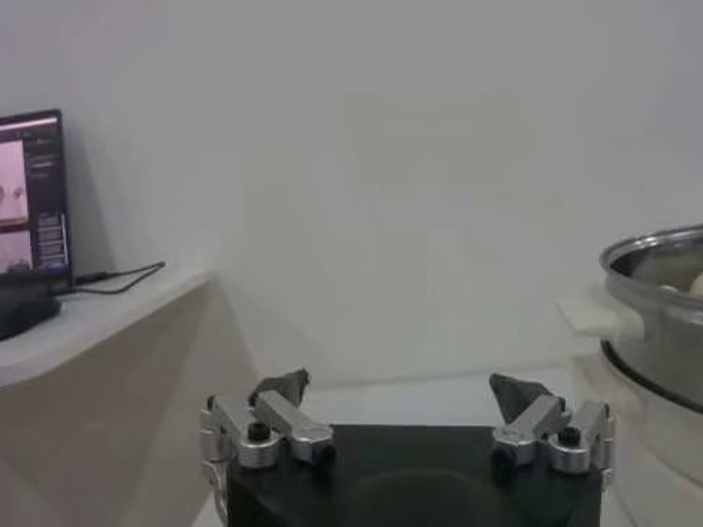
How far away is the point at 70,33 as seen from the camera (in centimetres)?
70.1

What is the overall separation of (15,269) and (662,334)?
79.0 centimetres

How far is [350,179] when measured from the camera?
2.215 ft

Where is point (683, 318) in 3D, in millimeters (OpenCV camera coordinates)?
(199, 33, 268)

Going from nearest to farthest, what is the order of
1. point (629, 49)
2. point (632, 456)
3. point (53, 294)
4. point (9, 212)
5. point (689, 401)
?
point (689, 401) < point (632, 456) < point (629, 49) < point (53, 294) < point (9, 212)

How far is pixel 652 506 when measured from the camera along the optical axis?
1.066 feet

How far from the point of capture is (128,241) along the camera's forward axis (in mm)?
734

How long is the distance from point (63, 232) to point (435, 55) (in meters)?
0.573

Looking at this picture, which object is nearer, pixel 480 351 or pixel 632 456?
pixel 632 456

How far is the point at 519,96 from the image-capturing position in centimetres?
62.9

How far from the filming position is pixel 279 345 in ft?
2.380

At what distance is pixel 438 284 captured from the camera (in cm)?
67.9

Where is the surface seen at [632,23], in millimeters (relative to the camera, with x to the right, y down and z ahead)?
(368, -314, 596)

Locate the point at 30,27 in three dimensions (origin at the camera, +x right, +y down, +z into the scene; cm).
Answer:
(-45.9, -33.8, 70.9)

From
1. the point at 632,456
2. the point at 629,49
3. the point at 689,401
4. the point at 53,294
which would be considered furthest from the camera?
the point at 53,294

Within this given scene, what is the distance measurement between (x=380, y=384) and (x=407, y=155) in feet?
1.103

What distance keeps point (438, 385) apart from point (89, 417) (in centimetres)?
57.0

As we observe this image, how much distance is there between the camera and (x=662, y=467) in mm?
308

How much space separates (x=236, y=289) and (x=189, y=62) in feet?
1.082

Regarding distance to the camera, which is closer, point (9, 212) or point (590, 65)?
point (590, 65)

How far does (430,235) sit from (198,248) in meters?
0.345

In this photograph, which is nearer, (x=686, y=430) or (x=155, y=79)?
(x=686, y=430)

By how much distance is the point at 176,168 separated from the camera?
0.708 metres
